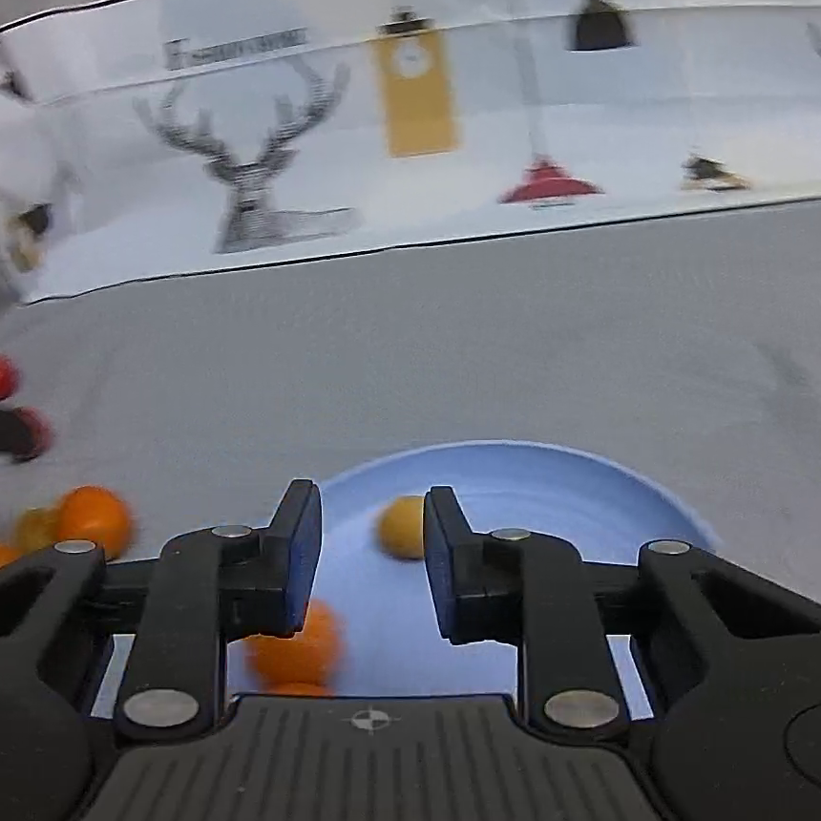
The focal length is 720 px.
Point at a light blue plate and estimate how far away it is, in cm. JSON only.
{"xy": [589, 501], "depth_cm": 28.1}
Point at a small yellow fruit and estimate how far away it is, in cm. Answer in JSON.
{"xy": [398, 527], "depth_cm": 28.5}
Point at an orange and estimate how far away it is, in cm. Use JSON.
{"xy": [91, 514], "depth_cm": 30.8}
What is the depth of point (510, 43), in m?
0.570
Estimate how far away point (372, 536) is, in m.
0.299
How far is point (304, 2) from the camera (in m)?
0.587
